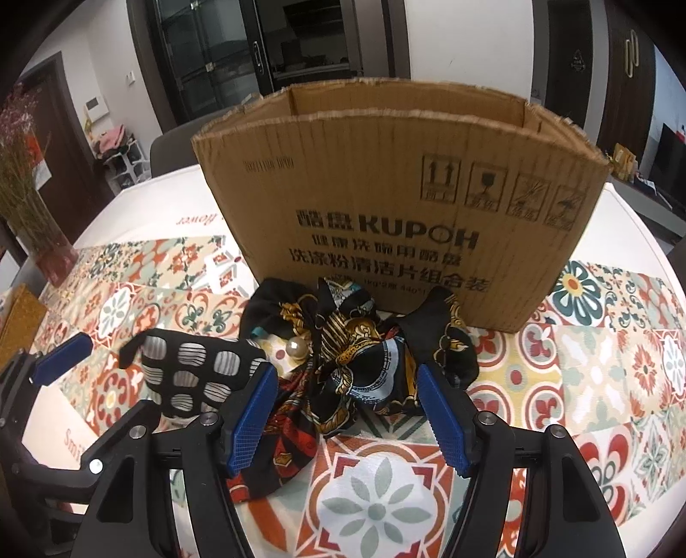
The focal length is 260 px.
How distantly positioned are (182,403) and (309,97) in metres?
0.290

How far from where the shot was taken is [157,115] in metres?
1.089

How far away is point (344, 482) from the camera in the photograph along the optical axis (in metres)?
0.137

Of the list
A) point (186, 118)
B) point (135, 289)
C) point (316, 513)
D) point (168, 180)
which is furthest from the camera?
point (186, 118)

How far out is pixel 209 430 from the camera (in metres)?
0.067

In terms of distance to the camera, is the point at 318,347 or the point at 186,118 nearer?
the point at 318,347

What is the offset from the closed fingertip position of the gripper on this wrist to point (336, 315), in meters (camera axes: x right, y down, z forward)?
(-0.008, -0.025, 0.032)

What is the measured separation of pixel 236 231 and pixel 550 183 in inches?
7.74

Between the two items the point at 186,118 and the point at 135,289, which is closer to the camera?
the point at 135,289

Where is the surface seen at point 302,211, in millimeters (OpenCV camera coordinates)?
(-26, -49, 147)

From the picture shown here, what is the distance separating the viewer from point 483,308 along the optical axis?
0.544ft

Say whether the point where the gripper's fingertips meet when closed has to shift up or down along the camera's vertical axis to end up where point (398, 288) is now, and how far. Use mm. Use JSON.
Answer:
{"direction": "up", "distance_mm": 41}

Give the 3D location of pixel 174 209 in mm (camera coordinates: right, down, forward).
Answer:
(-321, -160, 397)

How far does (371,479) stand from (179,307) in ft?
0.802

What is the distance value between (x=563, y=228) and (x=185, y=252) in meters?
0.386

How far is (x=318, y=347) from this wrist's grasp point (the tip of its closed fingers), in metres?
0.047

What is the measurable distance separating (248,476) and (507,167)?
22.8cm

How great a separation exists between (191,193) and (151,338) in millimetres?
426

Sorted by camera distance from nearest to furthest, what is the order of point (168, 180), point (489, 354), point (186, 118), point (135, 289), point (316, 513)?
point (316, 513) → point (489, 354) → point (135, 289) → point (168, 180) → point (186, 118)

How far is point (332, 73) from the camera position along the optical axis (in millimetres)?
2248

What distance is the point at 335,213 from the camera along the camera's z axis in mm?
141

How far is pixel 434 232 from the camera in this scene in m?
0.130

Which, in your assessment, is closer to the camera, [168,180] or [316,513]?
[316,513]

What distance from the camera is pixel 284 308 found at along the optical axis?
0.661ft

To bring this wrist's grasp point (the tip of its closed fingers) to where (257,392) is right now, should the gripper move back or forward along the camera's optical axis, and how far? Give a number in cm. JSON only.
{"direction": "back", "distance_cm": 3.5}

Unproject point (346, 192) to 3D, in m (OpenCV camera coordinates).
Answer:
(0.000, -0.052, 0.127)

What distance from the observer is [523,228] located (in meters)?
0.107
